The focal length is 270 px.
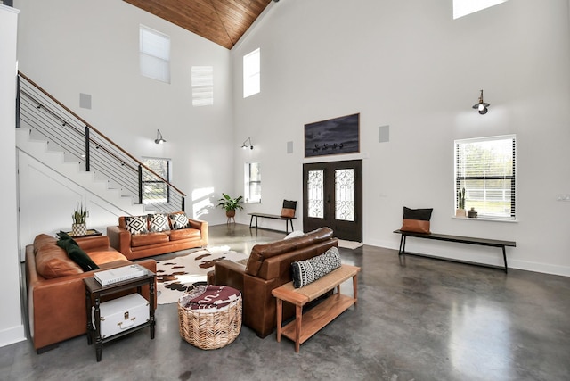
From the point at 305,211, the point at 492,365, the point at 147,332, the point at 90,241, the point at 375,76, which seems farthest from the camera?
the point at 305,211

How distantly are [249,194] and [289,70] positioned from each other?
426 cm

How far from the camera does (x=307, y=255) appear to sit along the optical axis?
2.84m

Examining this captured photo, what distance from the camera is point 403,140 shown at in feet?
18.7

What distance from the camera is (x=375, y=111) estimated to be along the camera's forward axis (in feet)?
20.1

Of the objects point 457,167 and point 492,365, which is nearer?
point 492,365

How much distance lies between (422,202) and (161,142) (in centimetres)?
706

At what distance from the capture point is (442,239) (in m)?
4.80

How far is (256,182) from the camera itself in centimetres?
920

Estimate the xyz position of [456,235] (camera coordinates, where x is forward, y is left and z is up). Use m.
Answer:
(5.03, -3.23, -0.84)

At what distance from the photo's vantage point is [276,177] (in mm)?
8367

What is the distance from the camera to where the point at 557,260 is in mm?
4211

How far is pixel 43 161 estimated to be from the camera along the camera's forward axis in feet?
16.4

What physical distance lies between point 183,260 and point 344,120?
4.85 metres

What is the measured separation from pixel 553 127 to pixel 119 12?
9.72m

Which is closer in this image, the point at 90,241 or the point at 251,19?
the point at 90,241

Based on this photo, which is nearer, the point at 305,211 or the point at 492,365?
the point at 492,365

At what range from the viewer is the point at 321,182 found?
7246 mm

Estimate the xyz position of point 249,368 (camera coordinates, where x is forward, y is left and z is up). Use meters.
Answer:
(2.08, 0.27, -1.38)

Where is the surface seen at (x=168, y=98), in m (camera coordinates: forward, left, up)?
(8.01, 3.49, 2.75)

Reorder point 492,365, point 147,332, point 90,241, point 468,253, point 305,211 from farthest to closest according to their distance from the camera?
point 305,211
point 468,253
point 90,241
point 147,332
point 492,365

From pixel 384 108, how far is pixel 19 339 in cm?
665

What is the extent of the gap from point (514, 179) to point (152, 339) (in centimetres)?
577
